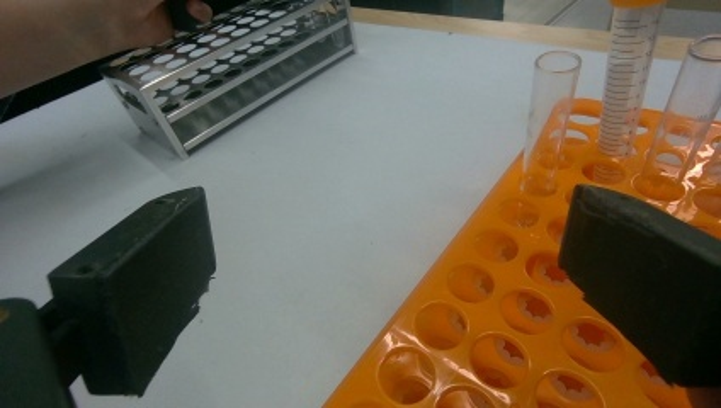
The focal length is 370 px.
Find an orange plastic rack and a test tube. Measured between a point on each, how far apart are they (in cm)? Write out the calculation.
Orange plastic rack: pixel (493, 340), depth ≈ 13.2 cm
Test tube: pixel (556, 70), depth ≈ 13.5 cm
Gap in the image plane ≈ 10.1 cm
Depth gap = 13.5 - 13.2 = 0.3 cm
Distance = √(gap in the image plane² + depth gap²) = √(10.1² + 0.3²) = 10.1 cm
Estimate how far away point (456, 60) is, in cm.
39.4
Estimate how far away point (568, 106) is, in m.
0.138
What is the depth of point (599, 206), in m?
0.075
